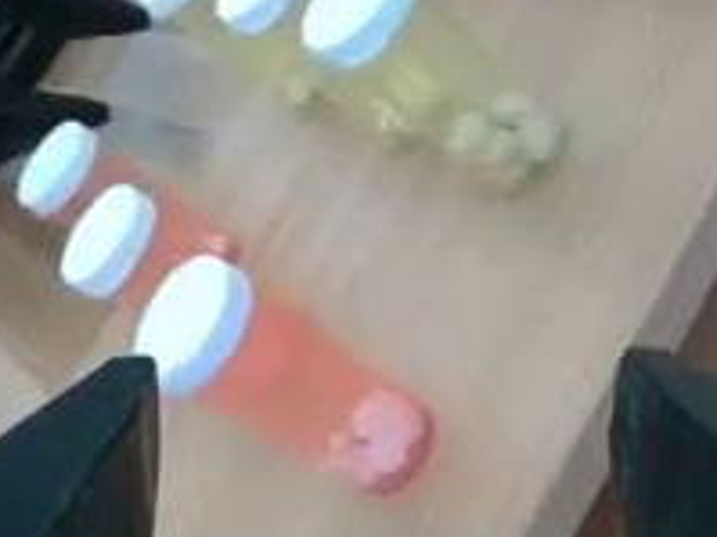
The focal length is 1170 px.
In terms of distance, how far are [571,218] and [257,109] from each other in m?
0.16

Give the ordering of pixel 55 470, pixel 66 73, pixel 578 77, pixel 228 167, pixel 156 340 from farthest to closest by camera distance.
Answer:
pixel 66 73
pixel 228 167
pixel 578 77
pixel 156 340
pixel 55 470

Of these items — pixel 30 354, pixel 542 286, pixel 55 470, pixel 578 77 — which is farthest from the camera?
pixel 30 354

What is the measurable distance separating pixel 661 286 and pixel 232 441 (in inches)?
5.04

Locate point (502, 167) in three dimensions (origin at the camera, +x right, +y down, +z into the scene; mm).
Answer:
(33, -23, 271)

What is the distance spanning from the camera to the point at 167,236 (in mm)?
266

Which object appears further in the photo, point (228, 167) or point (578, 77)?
point (228, 167)

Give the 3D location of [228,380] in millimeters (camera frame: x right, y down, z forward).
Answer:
(-25, 21, 224)

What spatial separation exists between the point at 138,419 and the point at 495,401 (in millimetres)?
162

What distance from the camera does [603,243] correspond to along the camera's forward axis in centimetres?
25.0

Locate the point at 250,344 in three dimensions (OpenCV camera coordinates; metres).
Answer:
(-0.021, 0.014, 0.224)

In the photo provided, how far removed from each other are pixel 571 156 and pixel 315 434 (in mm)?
87

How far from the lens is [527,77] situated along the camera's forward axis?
29.8cm

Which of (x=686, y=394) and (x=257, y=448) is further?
(x=257, y=448)

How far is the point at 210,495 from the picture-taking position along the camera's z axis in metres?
0.31

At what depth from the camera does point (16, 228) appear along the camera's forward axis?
2.095ft

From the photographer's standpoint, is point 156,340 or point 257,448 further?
point 257,448

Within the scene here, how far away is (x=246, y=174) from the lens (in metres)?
0.38

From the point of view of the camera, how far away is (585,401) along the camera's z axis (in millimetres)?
231

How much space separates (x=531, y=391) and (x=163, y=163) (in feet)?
0.93

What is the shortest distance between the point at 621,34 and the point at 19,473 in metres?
0.23

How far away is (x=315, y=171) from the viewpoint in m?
0.35

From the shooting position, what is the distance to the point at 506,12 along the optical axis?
0.32 m
